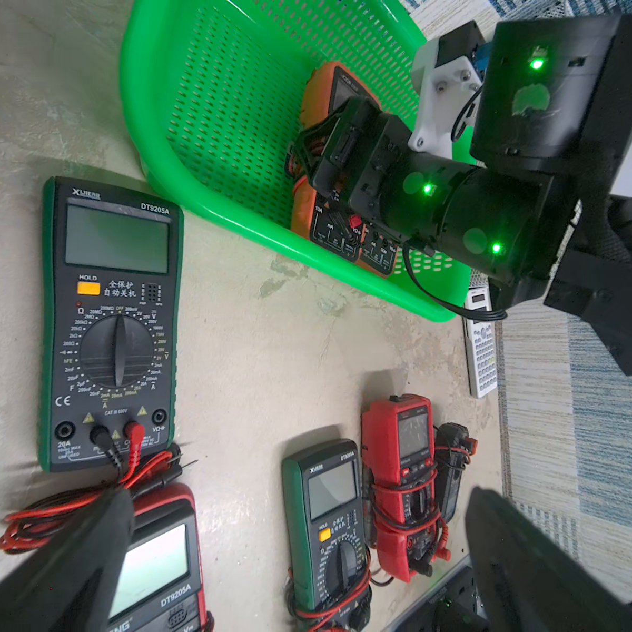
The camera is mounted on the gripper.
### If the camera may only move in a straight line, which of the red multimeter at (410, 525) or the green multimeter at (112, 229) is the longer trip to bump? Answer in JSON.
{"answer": "the red multimeter"}

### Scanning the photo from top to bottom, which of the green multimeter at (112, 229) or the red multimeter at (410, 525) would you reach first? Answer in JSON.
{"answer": "the green multimeter"}

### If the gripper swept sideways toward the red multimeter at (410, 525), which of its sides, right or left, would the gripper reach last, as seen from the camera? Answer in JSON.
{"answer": "right"}

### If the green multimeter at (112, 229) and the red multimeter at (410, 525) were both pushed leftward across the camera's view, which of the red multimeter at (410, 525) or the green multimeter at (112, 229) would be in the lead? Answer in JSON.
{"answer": "the green multimeter"}

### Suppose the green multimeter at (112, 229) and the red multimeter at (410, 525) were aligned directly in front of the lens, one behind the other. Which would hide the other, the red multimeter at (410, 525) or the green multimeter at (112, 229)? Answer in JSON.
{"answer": "the green multimeter"}

